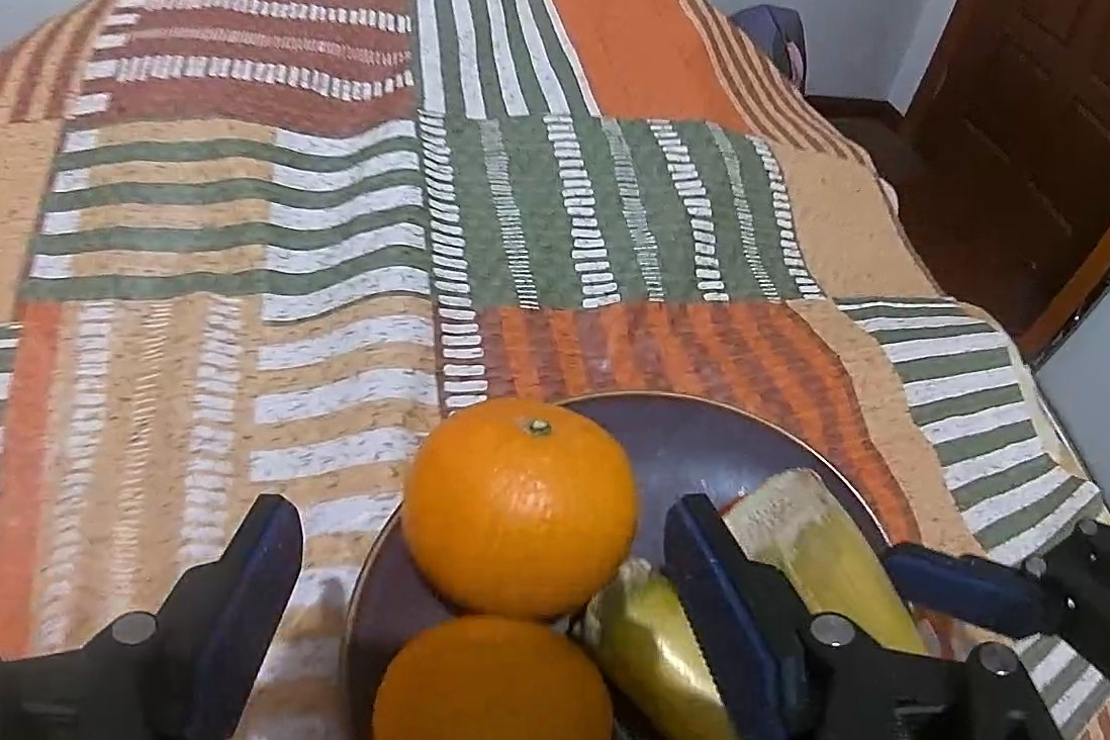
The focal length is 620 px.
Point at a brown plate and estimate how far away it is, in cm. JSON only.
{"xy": [688, 446], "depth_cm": 21.0}
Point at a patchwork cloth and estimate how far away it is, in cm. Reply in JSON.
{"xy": [262, 212], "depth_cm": 26.5}
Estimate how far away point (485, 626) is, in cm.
14.6
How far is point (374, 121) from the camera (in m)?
0.308
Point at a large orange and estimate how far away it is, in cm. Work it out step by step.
Position in the image: (521, 495)
Edges: (405, 489), (633, 528)
Apparent span = √((633 − 405)² + (528 − 489)²) = 231 px
True span ≈ 6.1 cm
Depth = focal length × true span ÷ apparent span = 620 × 6.1 ÷ 231 = 16.4 cm
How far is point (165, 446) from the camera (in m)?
0.206
